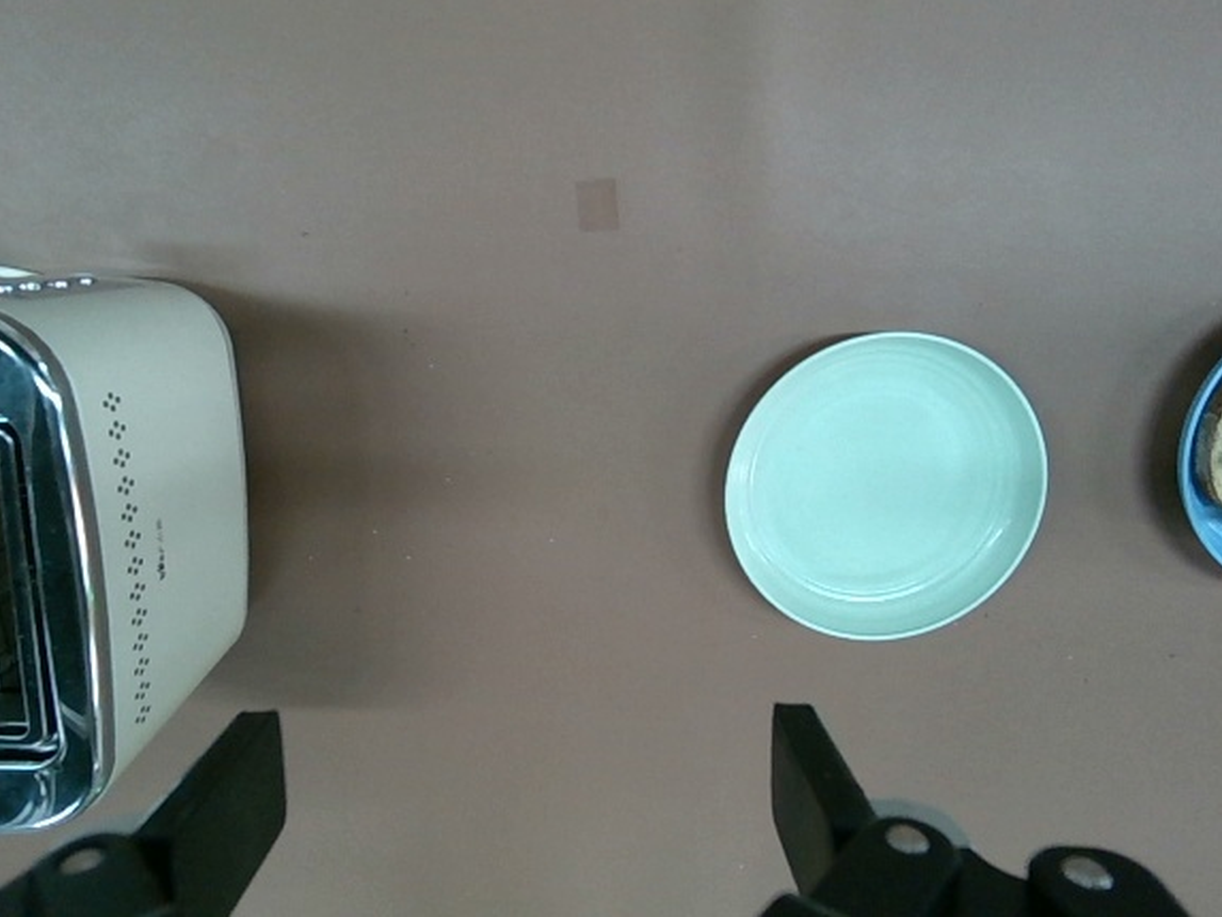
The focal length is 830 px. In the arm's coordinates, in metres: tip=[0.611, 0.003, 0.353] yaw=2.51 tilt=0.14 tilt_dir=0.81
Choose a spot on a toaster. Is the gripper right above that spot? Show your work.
Toaster: pixel (73, 470)
Spot straight below the gripper: (577, 382)
Gap right in the image ≈ -0.208 m
Gap up in the image ≈ 0.001 m
Image right, in the arm's axes = (cos(yaw), sin(yaw)) = (cos(2.51), sin(2.51)) = (-0.807, 0.590)
Image up, in the arm's axes = (-sin(yaw), cos(yaw)) = (-0.590, -0.807)
Move = gap right × image right + gap up × image up = -0.208 × (-0.807, 0.590) + 0.001 × (-0.590, -0.807) = (0.167, -0.124) m
Goal = tip + move = (0.611, 0.003) + (0.167, -0.124) = (0.778, -0.121) m
Distance to move = √(0.167² + (-0.124)²) = 0.208 m
Lined up (within 0.02 m)? 0.208 ≥ 0.02, so no
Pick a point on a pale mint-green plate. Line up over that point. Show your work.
Pale mint-green plate: pixel (888, 468)
Spot straight below the gripper: (577, 382)
Gap right in the image ≈ 0.195 m
Gap up in the image ≈ -0.058 m
Image right, in the arm's axes = (cos(yaw), sin(yaw)) = (cos(2.51), sin(2.51)) = (-0.807, 0.590)
Image up, in the arm's axes = (-sin(yaw), cos(yaw)) = (-0.590, -0.807)
Move = gap right × image right + gap up × image up = 0.195 × (-0.807, 0.590) + (-0.058) × (-0.590, -0.807) = (-0.123, 0.162) m
Goal = tip + move = (0.611, 0.003) + (-0.123, 0.162) = (0.488, 0.165) m
Distance to move = √((-0.123)² + 0.162²) = 0.203 m
Lined up to begin with (within 0.02 m)? 0.203 ≥ 0.02, so no
